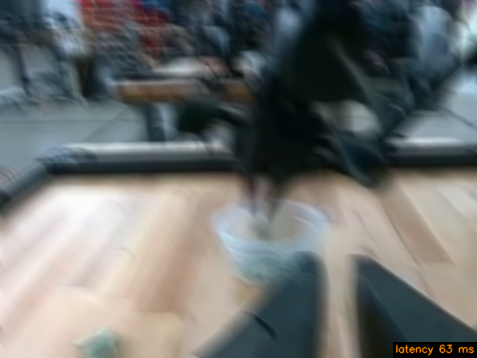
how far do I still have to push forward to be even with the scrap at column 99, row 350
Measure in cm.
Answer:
Approx. 20.5 cm.
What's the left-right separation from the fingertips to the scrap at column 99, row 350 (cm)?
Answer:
Looks like 16.7 cm to the left.
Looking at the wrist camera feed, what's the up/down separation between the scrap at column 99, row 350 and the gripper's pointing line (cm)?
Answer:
Shift 17.7 cm down to line up.
